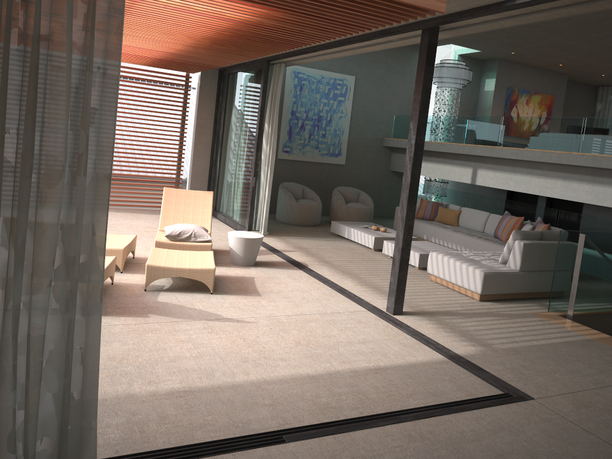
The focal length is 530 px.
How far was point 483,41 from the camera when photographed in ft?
37.6

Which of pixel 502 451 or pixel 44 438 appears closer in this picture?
pixel 44 438

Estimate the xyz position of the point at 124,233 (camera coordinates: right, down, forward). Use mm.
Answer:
(-2754, 55, 8107)

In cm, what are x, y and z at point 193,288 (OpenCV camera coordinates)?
(-121, 62, 577)

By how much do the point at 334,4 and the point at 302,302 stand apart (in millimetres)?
3032

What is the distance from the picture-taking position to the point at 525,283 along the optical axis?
6685mm

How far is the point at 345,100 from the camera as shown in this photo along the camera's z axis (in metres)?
12.0

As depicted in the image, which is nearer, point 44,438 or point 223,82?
point 44,438

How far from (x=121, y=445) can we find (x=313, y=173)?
9516 mm

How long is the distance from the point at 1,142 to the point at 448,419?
3016mm

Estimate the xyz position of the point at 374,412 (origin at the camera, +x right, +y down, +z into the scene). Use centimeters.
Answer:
(45, 118, 356)

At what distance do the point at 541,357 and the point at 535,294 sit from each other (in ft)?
7.28

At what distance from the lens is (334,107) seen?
11.9m

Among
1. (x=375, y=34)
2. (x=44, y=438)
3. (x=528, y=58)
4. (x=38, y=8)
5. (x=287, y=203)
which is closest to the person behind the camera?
(x=38, y=8)

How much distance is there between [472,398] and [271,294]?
259cm

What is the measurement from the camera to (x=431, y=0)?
3.83m

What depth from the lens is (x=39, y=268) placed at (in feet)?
7.03

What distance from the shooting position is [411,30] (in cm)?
522

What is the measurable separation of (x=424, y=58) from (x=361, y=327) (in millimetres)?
2696

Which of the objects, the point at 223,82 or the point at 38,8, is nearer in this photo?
the point at 38,8

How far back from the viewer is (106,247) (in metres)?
5.93

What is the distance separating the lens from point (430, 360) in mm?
4540

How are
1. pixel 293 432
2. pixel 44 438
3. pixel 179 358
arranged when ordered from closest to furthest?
pixel 44 438
pixel 293 432
pixel 179 358
